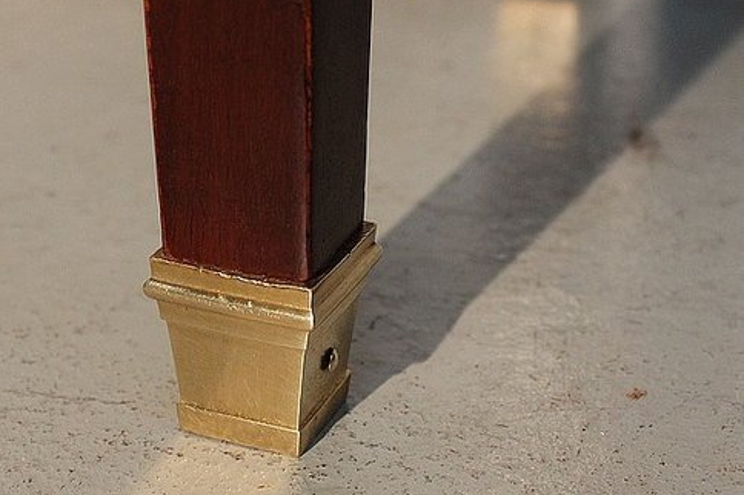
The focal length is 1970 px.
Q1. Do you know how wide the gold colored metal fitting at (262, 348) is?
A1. I'd put it at 0.037 m.

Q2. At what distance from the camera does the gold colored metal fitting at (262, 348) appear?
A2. The gold colored metal fitting at (262, 348) sits about 0.400 m away.

